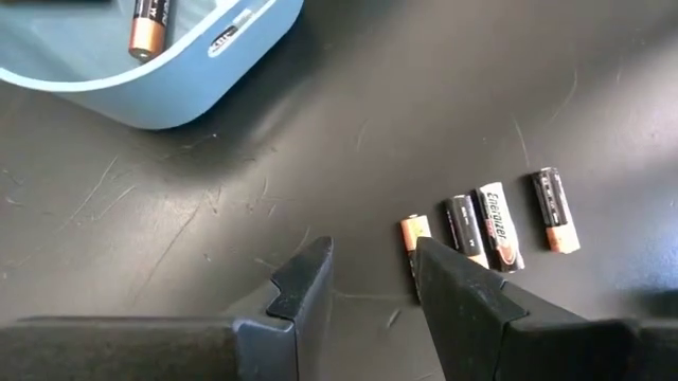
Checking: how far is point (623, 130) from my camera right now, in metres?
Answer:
0.227 m.
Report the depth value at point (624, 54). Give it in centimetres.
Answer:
23.7 cm.
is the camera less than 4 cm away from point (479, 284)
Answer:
No.
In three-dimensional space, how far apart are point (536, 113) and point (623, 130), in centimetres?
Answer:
6.7 cm.
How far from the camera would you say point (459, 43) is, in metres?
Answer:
0.211 m.
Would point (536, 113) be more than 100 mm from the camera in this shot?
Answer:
Yes.
